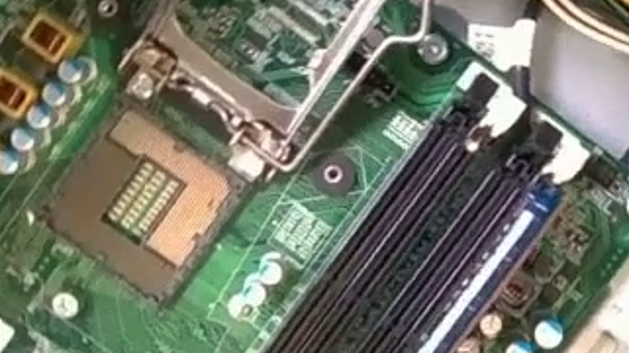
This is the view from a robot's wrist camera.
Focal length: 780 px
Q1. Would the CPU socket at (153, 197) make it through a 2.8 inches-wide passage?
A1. Yes

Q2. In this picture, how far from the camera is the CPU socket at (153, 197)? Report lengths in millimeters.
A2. Approximately 210 millimeters.

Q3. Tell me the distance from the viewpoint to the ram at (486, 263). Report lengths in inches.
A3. Depth: 7.6 inches.

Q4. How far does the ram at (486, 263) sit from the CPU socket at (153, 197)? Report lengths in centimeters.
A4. roughly 9.1 centimeters

